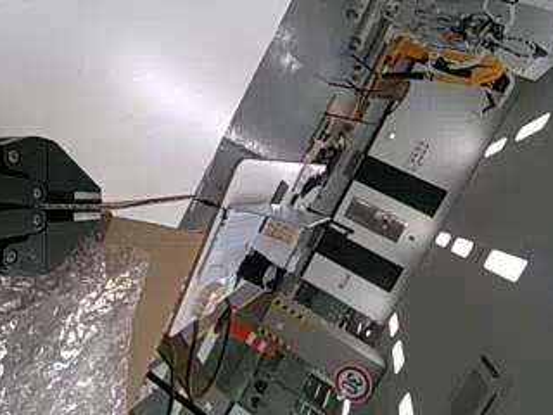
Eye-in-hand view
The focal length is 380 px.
1. From where this photo was taken, how far away is the spot at (502, 189)?
644 centimetres
2. From where this photo was taken, how far away is the spot at (234, 178)?
100 centimetres
3. From where this photo was taken, how far away is the spot at (339, 73)?
414 centimetres
4. From where this photo was taken, how far away is the spot at (422, 284)?
832 centimetres
